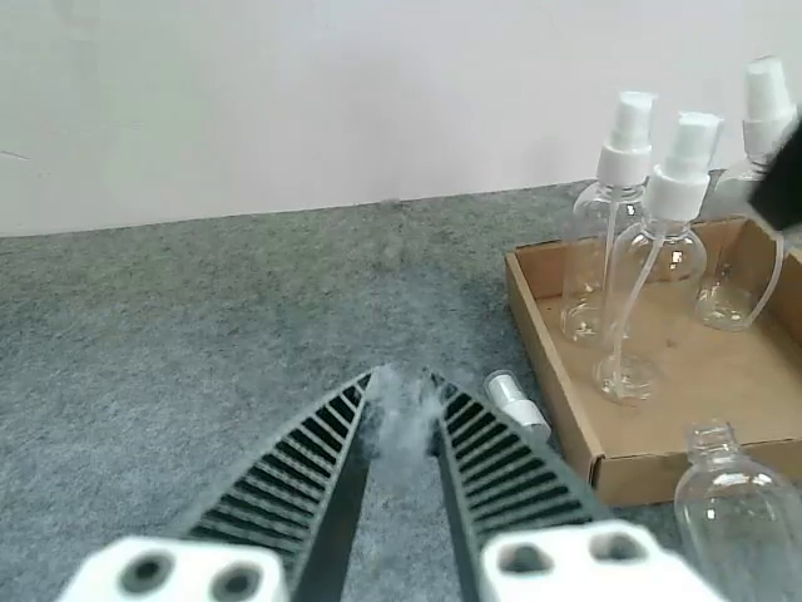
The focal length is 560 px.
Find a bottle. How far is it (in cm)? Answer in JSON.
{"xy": [608, 206], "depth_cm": 27.4}
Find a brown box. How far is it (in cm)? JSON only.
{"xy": [736, 376], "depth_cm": 29.8}
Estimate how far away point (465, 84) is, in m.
0.421
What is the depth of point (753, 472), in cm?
21.1
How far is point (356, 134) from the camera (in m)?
0.444
